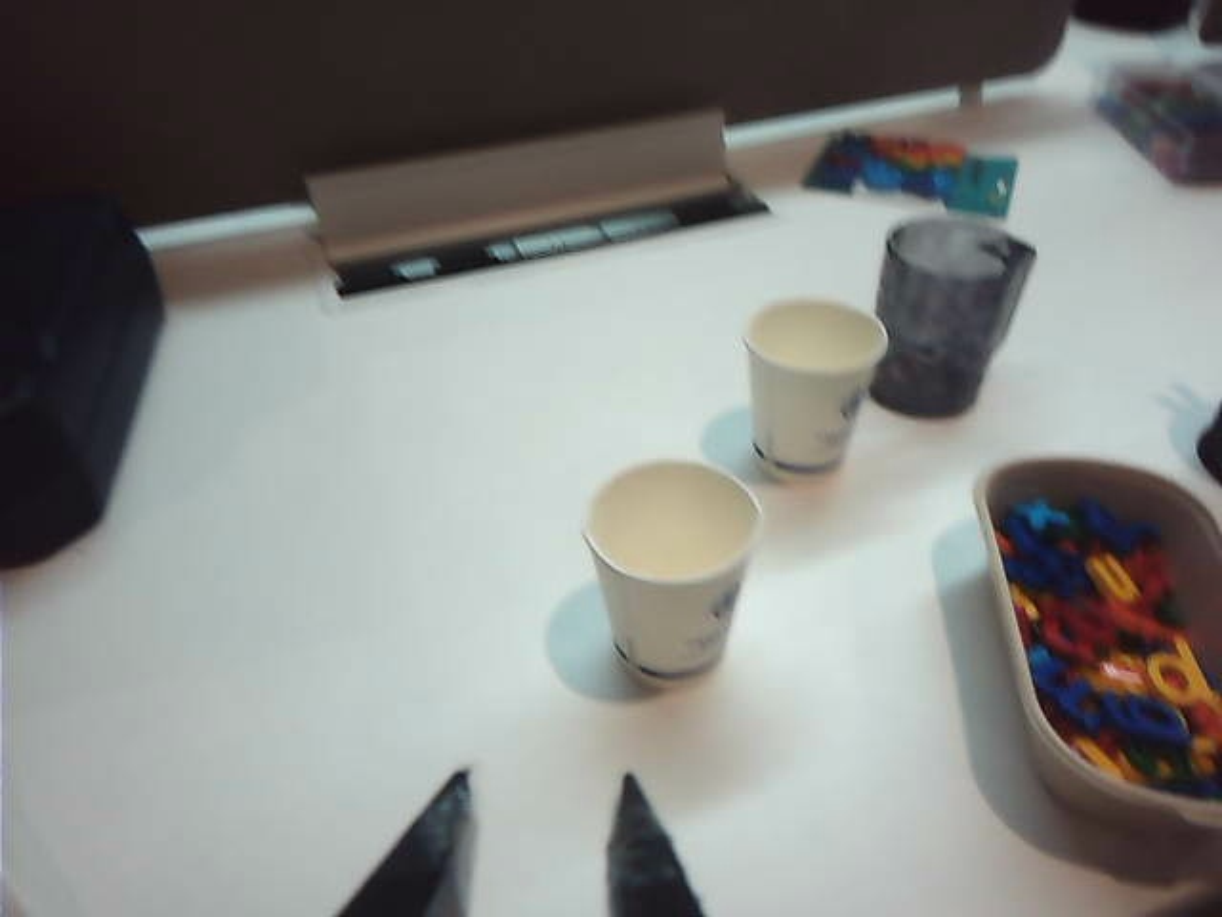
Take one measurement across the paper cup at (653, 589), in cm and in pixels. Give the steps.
Physical size ≈ 9.8 cm
Edge pixels: (630, 669), (692, 462)
Size in the image = √((692 - 630)² + (669 - 462)²) = 216 px
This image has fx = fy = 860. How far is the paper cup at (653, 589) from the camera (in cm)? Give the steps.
Depth = focal length × physical size / size in the image = 860 × 9.8 / 216 = 39.0 cm
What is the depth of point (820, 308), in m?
0.49
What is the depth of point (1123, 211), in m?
0.75
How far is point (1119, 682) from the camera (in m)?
0.37
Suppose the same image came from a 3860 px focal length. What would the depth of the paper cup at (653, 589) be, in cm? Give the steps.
Depth = focal length × physical size / size in the image = 3860 × 9.8 / 216 = 175.1 cm
